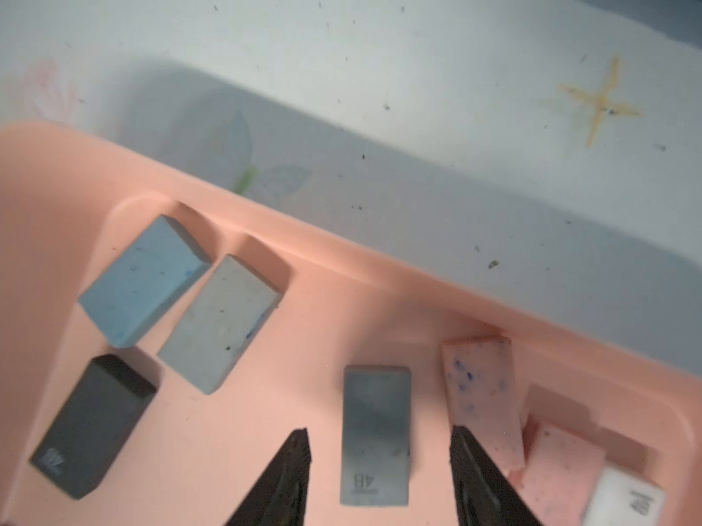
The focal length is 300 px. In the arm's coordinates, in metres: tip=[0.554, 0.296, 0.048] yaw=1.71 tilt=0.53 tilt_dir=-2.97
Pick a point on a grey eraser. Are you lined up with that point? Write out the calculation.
Grey eraser: at (375, 410)
Going straight down, the gripper lands at: (373, 419)
Error right in the image: about 0.000 m
Error up in the image: about 0.003 m
Image right, in the arm's axes = (cos(yaw), sin(yaw)) = (cos(1.71), sin(1.71)) = (-0.139, 0.990)
Image up, in the arm's axes = (-sin(yaw), cos(yaw)) = (-0.990, -0.139)
Move = error right * image right + error up * image up = 0.000 * (-0.139, 0.990) + 0.003 * (-0.990, -0.139) = (-0.003, 0.000) m
Goal = tip + move = (0.554, 0.296) + (-0.003, 0.000) = (0.551, 0.296) m
Length of the move = sqrt((-0.003)^2 + 0.000^2) = 0.003 m
Lined up (within 0.02 m)? 0.003 < 0.02, so yes
